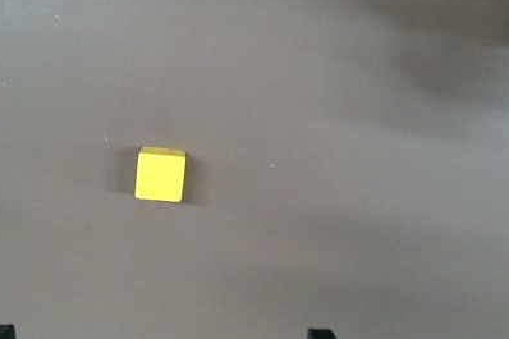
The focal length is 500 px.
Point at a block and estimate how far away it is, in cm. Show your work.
Pixel: (159, 173)
Endpoints: (158, 201), (163, 148)
Apparent span = √((163 − 158)² + (201 − 148)²) = 53 px
True span ≈ 5.7 cm
Distance from the camera = focal length × true span / apparent span = 500 × 5.7 / 53 = 53.8 cm
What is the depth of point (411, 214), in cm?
58.4
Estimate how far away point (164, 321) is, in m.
0.607
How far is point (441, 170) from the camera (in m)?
0.575
